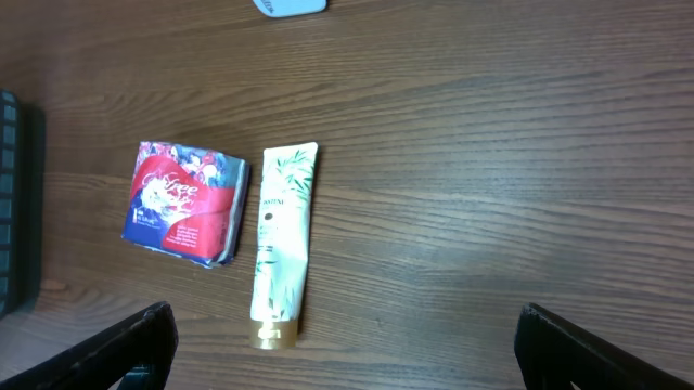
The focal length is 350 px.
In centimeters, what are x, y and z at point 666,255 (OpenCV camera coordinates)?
(26.2, 5.0, 28.3)

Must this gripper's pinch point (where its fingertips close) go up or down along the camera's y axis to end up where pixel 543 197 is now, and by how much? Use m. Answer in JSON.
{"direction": "up", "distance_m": 0.031}

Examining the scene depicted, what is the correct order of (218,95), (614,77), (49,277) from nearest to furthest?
(614,77) → (218,95) → (49,277)

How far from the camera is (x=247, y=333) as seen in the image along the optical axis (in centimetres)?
39.9

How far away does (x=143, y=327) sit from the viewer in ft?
0.265

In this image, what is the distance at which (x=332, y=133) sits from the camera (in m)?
0.396

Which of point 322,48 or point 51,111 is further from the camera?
point 51,111

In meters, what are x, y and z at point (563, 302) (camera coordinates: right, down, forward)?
(0.190, 0.095, 0.302)

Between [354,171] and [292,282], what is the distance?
133mm

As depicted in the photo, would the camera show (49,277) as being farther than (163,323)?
Yes

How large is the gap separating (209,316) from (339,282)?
0.564 ft

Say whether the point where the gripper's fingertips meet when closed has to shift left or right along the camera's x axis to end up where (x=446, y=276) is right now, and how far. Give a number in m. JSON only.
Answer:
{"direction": "right", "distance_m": 0.098}

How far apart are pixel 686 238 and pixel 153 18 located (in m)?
0.675

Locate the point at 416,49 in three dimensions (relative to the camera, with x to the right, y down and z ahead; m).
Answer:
(0.079, -0.155, 0.376)

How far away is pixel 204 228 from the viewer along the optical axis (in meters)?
0.370

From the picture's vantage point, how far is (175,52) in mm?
493

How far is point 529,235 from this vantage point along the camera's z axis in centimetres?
31.7

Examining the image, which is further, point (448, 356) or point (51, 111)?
point (51, 111)

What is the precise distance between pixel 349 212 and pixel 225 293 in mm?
180

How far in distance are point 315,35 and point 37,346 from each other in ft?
1.936

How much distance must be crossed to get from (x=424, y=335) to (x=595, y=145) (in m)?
0.232

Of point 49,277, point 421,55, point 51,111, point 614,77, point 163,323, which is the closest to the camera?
point 163,323

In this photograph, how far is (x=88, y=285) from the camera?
49.1 centimetres

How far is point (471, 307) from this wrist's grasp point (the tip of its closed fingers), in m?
0.269

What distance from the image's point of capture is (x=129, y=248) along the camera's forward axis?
0.474 meters

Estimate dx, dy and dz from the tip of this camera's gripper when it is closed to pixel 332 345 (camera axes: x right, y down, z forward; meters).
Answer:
(-0.012, 0.123, 0.270)

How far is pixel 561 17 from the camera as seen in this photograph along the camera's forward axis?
332 mm
